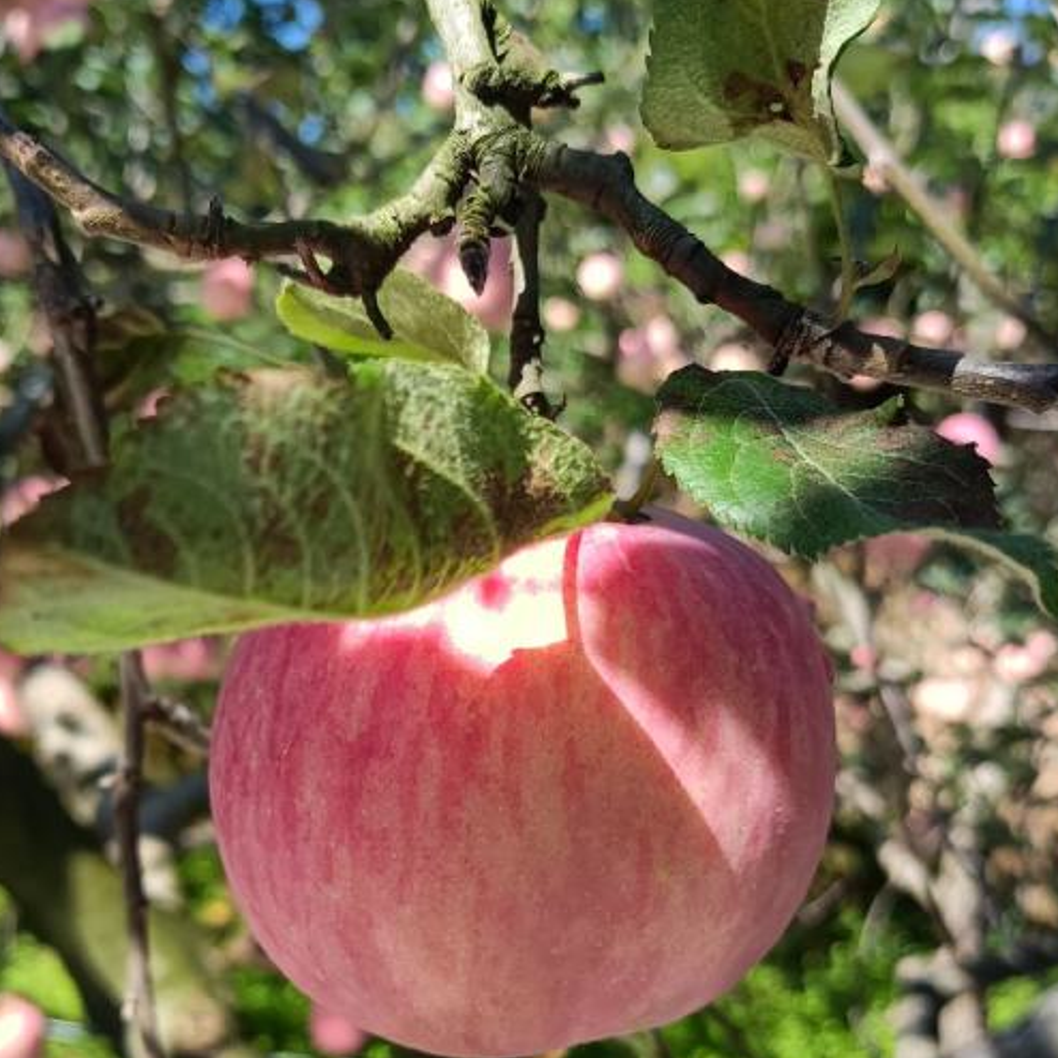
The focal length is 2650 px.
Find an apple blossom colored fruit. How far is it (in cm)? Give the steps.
Pixel: (532, 791)
Edge pixels: (230, 881), (829, 699)
Span in the image = sqrt((829 - 230)**2 + (881 - 699)**2) = 626 px
Real span ~ 8.6 cm
Depth = focal length * real span / span in the image = 2650 * 8.6 / 626 = 36.4 cm
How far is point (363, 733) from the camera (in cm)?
36.3
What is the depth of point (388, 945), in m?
0.369
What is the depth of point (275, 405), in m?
0.282
